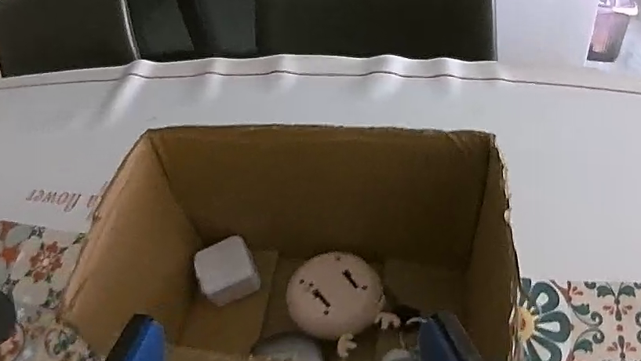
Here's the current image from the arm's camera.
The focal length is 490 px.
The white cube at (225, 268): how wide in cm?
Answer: 4.7 centimeters
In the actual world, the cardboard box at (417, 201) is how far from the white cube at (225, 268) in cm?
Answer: 15.8 centimeters
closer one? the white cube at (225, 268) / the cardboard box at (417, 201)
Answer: the cardboard box
